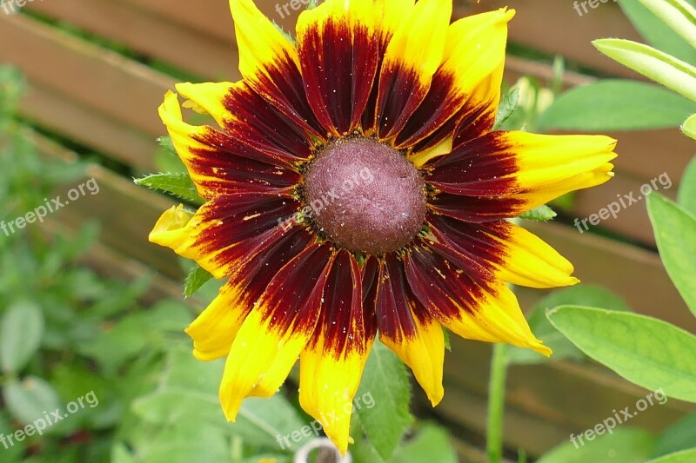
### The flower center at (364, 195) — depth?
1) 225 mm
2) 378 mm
1

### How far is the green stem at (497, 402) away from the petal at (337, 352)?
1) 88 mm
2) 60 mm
1

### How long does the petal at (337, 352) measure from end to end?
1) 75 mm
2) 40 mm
2

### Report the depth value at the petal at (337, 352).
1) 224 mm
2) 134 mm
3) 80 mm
1

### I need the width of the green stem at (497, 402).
5 mm

